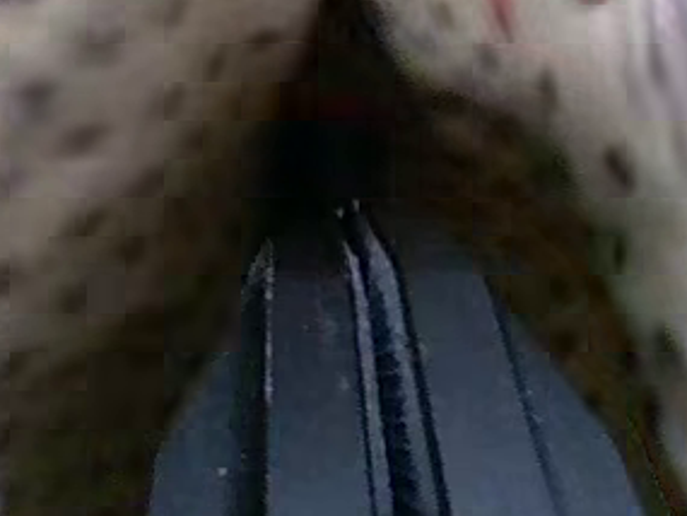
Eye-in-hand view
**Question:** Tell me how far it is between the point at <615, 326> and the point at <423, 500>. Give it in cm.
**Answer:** 2.3cm

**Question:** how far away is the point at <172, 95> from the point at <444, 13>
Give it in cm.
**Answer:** 2.5cm

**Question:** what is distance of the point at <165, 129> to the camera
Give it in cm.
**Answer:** 7.6cm

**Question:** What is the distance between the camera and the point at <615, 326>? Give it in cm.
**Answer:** 7.6cm

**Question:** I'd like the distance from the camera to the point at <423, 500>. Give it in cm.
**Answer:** 6.3cm

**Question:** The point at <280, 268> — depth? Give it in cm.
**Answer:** 7.5cm

